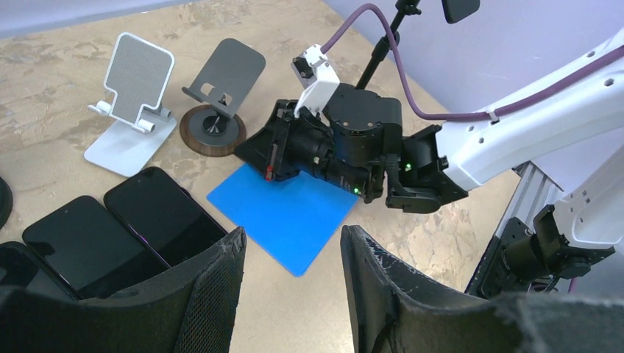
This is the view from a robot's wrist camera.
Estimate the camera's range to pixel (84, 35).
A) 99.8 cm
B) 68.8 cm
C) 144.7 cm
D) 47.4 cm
D) 47.4 cm

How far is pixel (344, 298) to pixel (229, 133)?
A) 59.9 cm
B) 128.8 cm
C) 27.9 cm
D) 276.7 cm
C) 27.9 cm

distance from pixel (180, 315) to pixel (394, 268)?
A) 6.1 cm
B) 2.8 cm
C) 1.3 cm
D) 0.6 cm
A) 6.1 cm

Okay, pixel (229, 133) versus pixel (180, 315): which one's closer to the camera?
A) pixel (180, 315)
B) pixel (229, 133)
A) pixel (180, 315)

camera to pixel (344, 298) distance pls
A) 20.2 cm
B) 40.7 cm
B) 40.7 cm

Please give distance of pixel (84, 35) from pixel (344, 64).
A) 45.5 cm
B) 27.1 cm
A) 45.5 cm

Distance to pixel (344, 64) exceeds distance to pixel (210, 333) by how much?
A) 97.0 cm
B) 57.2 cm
B) 57.2 cm

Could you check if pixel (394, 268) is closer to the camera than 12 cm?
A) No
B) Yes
B) Yes

